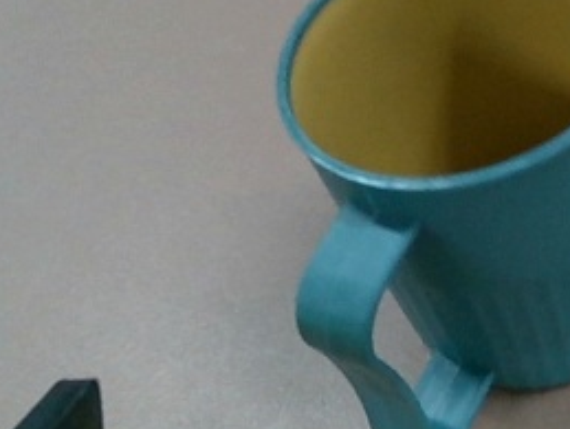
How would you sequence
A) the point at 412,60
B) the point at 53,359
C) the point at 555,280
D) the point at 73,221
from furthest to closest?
the point at 73,221 → the point at 53,359 → the point at 412,60 → the point at 555,280

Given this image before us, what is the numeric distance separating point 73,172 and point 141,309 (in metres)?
0.082

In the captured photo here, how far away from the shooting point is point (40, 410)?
14.9 centimetres

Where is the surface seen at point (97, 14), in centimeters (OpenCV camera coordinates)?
(-9.0, -9.8, 42.1)

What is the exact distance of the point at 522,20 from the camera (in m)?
0.208

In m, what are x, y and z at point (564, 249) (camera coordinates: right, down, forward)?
(0.058, 0.007, 0.175)

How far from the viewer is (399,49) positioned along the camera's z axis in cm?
21.4

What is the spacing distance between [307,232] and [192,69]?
11.3 centimetres

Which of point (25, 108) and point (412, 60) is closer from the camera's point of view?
point (412, 60)

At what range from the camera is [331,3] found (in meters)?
0.197

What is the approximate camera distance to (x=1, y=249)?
0.340 metres

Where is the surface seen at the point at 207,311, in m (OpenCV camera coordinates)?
(-0.024, 0.030, 0.285)

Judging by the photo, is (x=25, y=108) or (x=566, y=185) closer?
(x=566, y=185)

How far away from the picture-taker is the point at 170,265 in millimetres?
303

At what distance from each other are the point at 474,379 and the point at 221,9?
228mm

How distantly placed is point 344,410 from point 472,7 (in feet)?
0.382

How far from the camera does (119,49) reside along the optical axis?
39.5 cm

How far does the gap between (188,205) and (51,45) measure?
5.82 inches

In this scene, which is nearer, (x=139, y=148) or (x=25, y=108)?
(x=139, y=148)

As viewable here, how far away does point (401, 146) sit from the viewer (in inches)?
8.95

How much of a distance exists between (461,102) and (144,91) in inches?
6.96

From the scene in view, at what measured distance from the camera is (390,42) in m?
0.212

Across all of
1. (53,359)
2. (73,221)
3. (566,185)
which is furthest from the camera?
(73,221)
